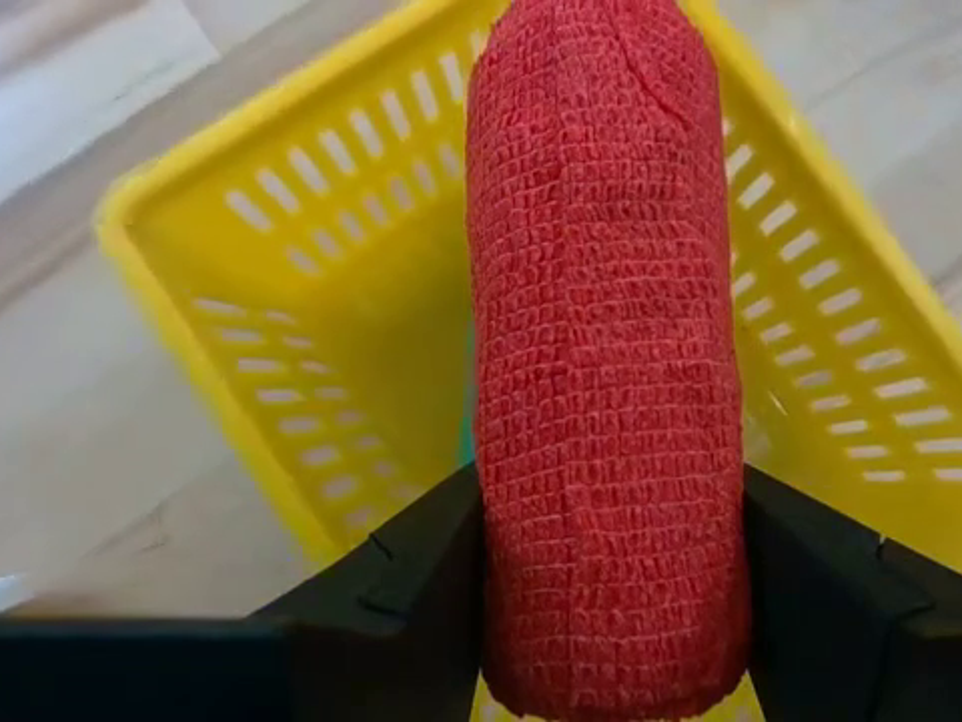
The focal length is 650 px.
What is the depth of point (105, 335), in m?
0.164
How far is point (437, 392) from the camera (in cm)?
16.3
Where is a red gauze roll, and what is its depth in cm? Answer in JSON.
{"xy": [608, 378], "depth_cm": 8.1}
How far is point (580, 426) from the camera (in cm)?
8.0
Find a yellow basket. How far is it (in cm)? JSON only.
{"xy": [283, 231], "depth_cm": 14.0}
